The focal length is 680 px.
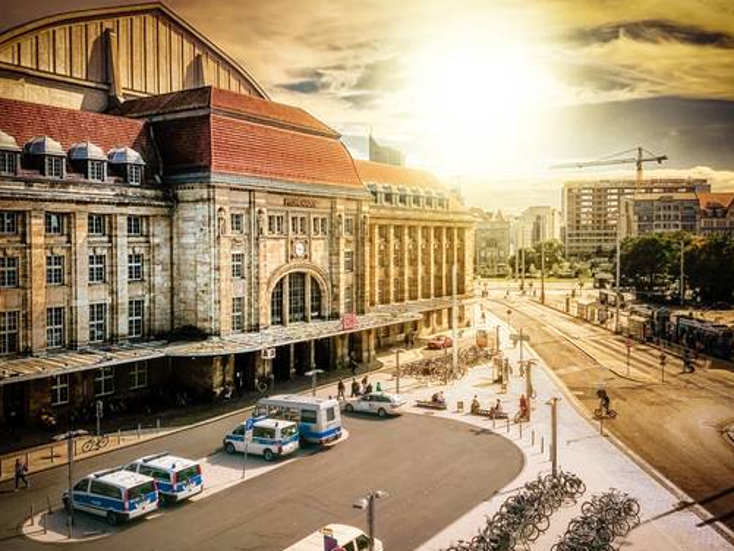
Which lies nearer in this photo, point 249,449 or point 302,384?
point 249,449

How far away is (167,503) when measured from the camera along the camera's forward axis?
3064 cm

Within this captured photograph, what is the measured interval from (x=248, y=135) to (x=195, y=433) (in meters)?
24.9

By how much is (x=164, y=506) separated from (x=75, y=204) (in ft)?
77.7

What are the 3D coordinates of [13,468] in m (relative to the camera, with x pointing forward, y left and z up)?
(34.92, 18.08, -9.87)

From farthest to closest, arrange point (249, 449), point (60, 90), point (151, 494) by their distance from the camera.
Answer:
point (60, 90), point (249, 449), point (151, 494)

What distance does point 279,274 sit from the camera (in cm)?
5687

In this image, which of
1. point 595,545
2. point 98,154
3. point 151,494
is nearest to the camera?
point 595,545

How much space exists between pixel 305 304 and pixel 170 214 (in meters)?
14.8

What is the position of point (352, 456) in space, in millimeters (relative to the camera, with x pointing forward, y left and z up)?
(37990, 818, -10095)

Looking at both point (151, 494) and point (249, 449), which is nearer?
point (151, 494)

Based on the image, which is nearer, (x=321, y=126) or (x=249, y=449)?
(x=249, y=449)

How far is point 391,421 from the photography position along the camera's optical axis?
46233 mm

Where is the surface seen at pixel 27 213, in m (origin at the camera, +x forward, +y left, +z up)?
(42.90, 21.34, 3.91)

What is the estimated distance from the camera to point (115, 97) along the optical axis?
5861cm

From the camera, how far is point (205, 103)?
5316 centimetres

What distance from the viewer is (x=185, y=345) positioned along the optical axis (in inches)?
1902

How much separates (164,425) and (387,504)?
63.7 ft

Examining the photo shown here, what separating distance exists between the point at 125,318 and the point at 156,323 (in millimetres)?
2871

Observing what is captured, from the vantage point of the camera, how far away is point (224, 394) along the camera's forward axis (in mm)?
50996

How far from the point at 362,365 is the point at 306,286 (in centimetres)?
1009

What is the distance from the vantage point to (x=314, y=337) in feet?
180

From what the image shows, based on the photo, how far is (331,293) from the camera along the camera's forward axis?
63191 mm
